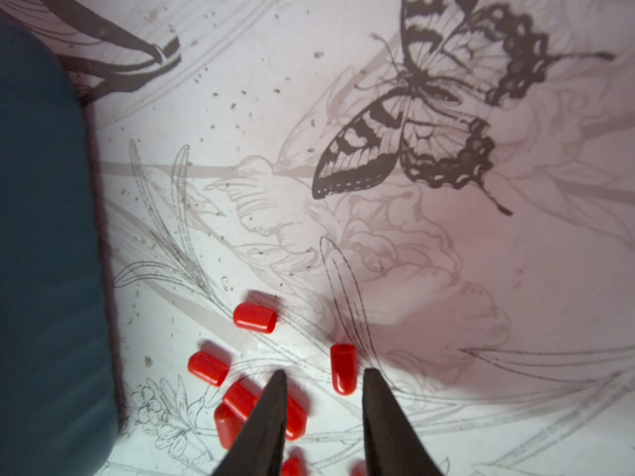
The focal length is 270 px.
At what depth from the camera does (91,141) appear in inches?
5.23

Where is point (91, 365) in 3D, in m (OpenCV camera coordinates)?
(-0.111, 0.058, 0.136)

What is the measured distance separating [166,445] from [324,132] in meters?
0.18

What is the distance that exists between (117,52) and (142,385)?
0.16 meters

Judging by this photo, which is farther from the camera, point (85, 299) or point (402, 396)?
point (85, 299)

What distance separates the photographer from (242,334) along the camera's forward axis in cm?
12.4

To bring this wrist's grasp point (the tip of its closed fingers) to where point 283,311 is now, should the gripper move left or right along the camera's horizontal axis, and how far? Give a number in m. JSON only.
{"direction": "left", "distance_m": 0.018}

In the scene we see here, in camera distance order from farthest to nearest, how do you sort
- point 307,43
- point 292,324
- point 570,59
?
point 292,324, point 307,43, point 570,59

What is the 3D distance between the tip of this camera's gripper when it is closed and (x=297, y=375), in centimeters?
2.7

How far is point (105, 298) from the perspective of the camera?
0.15 meters

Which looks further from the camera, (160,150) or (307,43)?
(160,150)

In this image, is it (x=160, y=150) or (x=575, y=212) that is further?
(x=160, y=150)

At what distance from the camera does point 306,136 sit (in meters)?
0.10

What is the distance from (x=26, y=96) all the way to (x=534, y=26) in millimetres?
176

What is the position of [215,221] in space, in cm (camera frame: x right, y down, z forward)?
(-4.4, -0.7, 11.9)

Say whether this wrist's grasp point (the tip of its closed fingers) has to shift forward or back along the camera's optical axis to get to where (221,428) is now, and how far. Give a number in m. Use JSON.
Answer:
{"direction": "forward", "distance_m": 0.031}

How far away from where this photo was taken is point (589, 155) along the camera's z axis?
7.5 cm

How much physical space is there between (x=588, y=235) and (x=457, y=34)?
69 mm

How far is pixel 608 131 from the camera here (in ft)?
0.24

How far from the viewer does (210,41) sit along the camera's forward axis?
0.10 m

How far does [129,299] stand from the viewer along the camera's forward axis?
14.3 cm

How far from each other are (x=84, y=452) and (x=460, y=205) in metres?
0.20

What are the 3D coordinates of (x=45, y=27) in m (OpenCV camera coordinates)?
(-0.130, -0.094, 0.130)

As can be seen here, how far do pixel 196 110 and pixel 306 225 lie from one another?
64mm

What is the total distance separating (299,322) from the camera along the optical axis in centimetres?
11.4

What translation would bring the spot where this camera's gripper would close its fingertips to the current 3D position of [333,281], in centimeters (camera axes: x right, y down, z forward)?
(0.3, -3.3, 1.0)

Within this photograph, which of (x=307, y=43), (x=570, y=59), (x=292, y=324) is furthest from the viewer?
(x=292, y=324)
